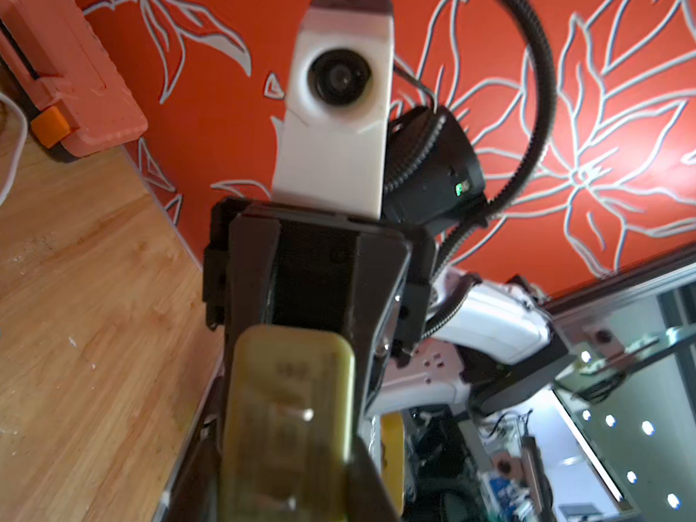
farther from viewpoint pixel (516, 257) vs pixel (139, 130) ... pixel (516, 257)
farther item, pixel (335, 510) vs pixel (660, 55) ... pixel (660, 55)
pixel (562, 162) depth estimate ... 694 millimeters
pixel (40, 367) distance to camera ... 329 millimeters
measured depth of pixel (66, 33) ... 459 millimeters
